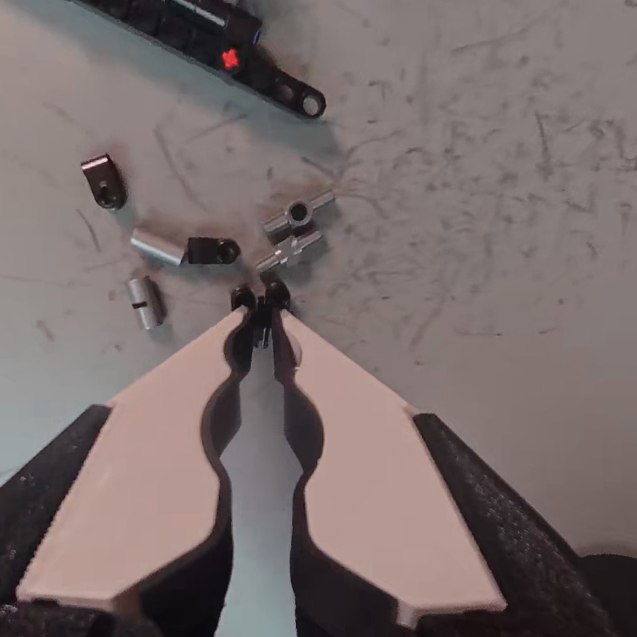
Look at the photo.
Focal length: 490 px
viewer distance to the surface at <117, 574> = 60 millimeters
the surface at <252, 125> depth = 151 millimeters
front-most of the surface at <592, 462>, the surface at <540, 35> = The surface at <540, 35>
